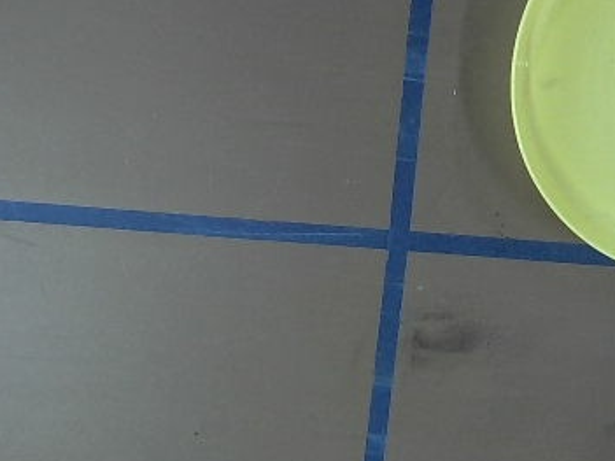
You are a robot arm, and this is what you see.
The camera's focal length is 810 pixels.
The range from the camera to pixel 235,207 is 39.2 cm.
Relative to the camera, pixel 235,86 sits at a depth of 38.0 cm.
Relative to the camera, pixel 247,67 sits at a depth of 37.9 cm.
The depth at pixel 494,32 is 37.6 cm.
The distance separating pixel 426,44 and pixel 494,32 is roughly 3.1 cm.
Straight-line distance, pixel 235,86 to pixel 342,235: 8.8 cm.
